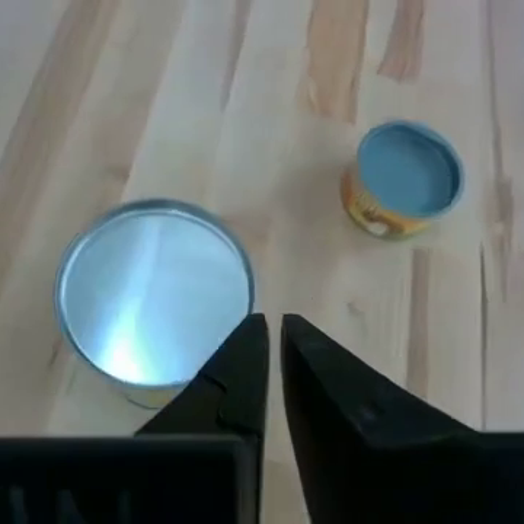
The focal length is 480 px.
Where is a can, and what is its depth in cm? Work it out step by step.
Position in the image: (402, 179)
Opposite edges: (368, 232), (434, 133)
Size in pixels = √((434 − 368)² + (232 − 133)²) = 119 px
True size ≈ 7.1 cm
Depth = focal length × true size / size in pixels = 480 × 7.1 / 119 = 28.6 cm
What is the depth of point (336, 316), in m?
0.269
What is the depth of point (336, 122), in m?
0.320
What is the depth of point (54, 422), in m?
0.234
